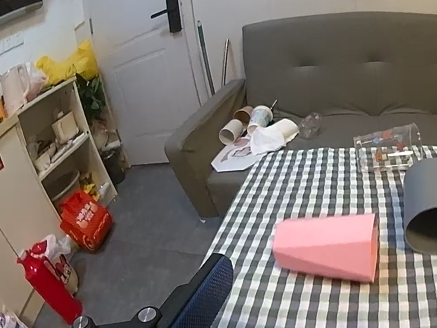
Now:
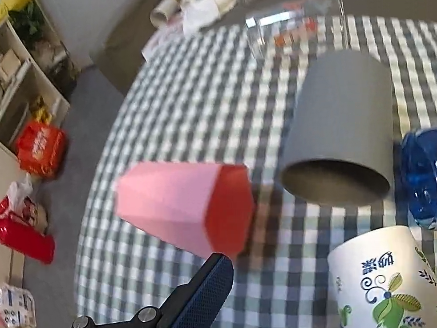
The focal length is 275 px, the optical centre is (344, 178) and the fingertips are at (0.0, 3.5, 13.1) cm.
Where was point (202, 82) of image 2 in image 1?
[316, 182]
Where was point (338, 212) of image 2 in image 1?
[434, 257]
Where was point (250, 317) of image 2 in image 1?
[382, 325]
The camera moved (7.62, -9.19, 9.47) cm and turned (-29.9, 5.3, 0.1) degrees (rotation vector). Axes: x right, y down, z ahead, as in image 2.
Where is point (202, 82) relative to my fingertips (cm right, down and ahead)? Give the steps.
Same point in image 1: (316, 182)
Lens distortion: too large to triangulate
Estimated depth ~ 25.7 cm
Right of the camera ~ -15.4 cm
Down from the camera ~ -10.5 cm
Offset = (right, down, depth) - fingertips = (-15.4, -10.5, 25.7) - (0.0, 3.5, 13.1) = (-15.4, -14.0, 12.6) cm
Between the fingers? no
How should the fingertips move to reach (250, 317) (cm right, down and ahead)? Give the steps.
Same point in image 1: (382, 325)
Lens distortion: noticeable, but triangulation still works here
Without the rotation = (382, 325) rotated by (29.9, -5.3, -0.1) degrees = (353, 169)
Shift in y = 169 - 317 = -148 px
Pixels from centre = 169 - 178 = -9 px
Depth = (focal length * move down - pixels from centre * move ahead) / shift = (275 * (-9.19) - (-9) * 9.47) / (-148) = (-2527.25 - (-85.23)) / (-148) = -2442.02 / (-148) = 16.5 cm
Right of the camera ~ -6.5 cm
Down from the camera ~ 9.6 cm
Offset = (right, down, depth) - fingertips = (-6.5, 9.6, 16.5) - (0.0, 3.5, 13.1) = (-6.5, 6.1, 3.4) cm
Between the fingers? no
